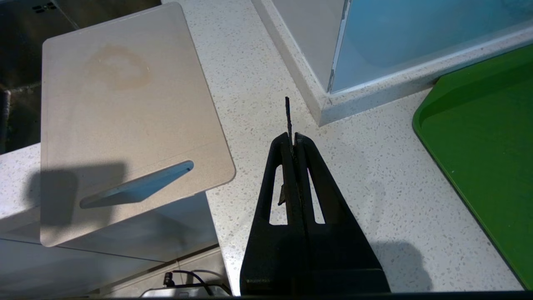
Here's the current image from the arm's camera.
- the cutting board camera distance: 0.40 m
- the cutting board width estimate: 0.25 m
